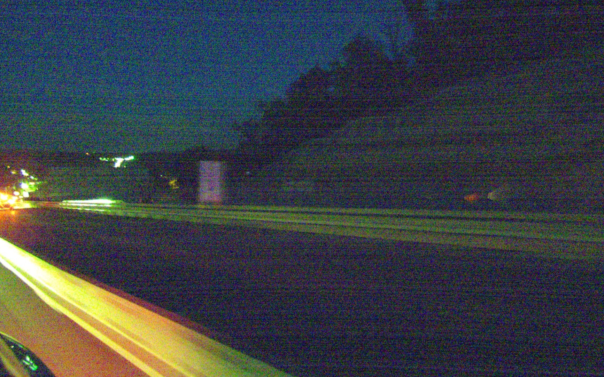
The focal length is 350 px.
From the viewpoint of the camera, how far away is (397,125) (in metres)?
51.9

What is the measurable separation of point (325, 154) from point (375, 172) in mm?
10671

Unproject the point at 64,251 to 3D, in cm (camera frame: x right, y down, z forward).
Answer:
(-679, 175, 1011)

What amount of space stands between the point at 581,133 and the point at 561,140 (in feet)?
6.13

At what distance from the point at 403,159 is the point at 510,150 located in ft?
44.6

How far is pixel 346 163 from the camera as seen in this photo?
186 ft

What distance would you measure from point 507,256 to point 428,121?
4449 centimetres

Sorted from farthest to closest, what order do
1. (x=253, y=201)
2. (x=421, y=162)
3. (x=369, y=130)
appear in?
(x=253, y=201) → (x=369, y=130) → (x=421, y=162)

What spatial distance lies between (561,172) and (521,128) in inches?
261

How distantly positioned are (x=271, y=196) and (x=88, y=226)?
44322 millimetres

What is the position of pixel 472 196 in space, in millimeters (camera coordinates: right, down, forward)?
(19646, 878, 39561)

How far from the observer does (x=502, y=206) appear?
37.9 metres

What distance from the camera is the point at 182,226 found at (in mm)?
17498

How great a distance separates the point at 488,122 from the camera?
43332 mm

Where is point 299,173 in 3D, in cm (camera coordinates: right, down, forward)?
(-44, -268, 6348)

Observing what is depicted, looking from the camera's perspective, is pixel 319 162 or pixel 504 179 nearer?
pixel 504 179

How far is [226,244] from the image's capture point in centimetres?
1057

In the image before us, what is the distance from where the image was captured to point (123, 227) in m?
17.4

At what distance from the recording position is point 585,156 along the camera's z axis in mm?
36481

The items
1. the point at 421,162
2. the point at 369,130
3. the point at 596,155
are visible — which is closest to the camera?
the point at 596,155

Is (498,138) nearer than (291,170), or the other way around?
(498,138)

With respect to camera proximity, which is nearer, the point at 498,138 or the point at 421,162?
the point at 498,138

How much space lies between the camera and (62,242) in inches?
469
